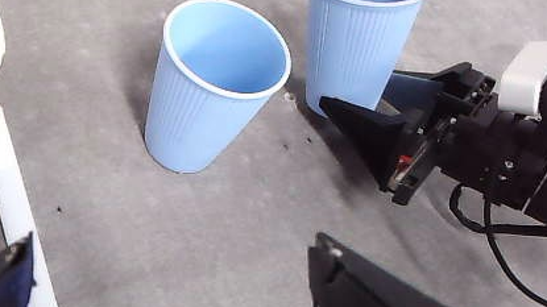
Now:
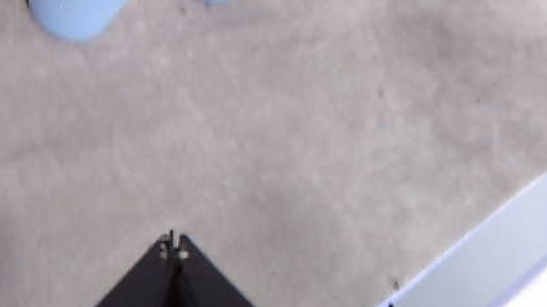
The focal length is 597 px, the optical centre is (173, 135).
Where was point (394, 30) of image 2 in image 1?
hidden
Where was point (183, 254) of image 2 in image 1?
on the gripper
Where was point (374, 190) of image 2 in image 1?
out of view
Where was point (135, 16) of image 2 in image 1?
[240, 151]
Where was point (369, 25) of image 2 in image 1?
hidden
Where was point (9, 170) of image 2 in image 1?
[118, 295]
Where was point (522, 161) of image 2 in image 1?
out of view
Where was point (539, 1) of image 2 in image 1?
out of view
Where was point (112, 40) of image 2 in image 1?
[218, 173]
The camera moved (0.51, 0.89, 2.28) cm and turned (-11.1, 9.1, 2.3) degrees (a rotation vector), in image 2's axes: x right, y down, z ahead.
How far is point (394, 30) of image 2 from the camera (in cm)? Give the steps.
Match in image 1: hidden, so can't triangulate
Estimated depth ~ 55.6 cm
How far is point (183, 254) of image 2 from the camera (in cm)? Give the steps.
Match in image 1: it moves with the camera, so can't triangulate
Estimated depth ~ 11.9 cm
